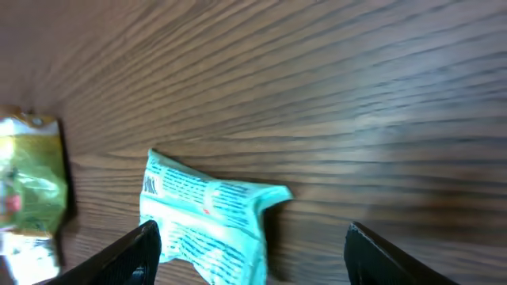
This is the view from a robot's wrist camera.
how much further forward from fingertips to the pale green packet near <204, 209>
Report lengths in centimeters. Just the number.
4.8
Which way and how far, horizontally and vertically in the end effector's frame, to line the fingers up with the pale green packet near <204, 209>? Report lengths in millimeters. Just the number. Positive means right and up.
[-27, -28]
